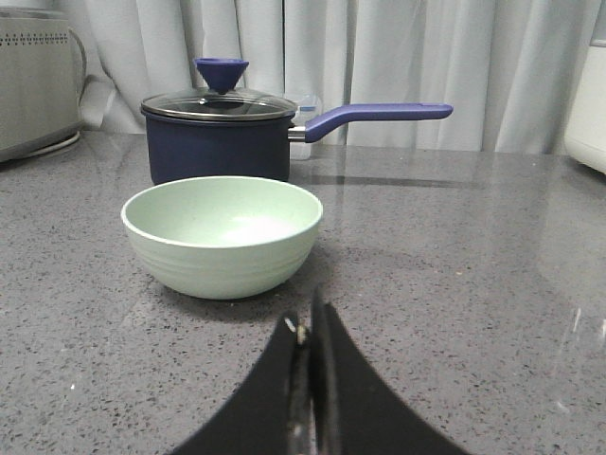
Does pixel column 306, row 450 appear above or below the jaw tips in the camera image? below
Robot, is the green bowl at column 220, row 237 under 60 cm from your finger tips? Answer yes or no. yes
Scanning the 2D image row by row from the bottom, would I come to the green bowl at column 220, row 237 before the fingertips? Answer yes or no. no
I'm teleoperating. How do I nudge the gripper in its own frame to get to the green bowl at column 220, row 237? left by 6.6 cm, down by 7.3 cm, forward by 24.2 cm
